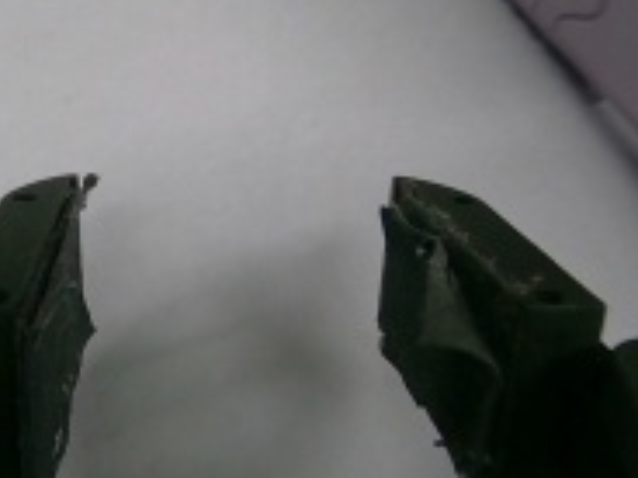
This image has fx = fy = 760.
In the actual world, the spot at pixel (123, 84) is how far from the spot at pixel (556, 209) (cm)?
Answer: Between the spot at pixel (123, 84) and the spot at pixel (556, 209), the distance is 8.6 cm.
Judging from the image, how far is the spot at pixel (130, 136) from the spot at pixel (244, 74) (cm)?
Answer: distance from the spot at pixel (130, 136) to the spot at pixel (244, 74) is roughly 2.8 cm
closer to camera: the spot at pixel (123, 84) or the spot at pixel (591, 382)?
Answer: Comparing the spot at pixel (123, 84) with the spot at pixel (591, 382), the nearer to the camera is the spot at pixel (591, 382).
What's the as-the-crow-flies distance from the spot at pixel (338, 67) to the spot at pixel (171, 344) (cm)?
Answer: The spot at pixel (338, 67) and the spot at pixel (171, 344) sit about 7.0 cm from each other.
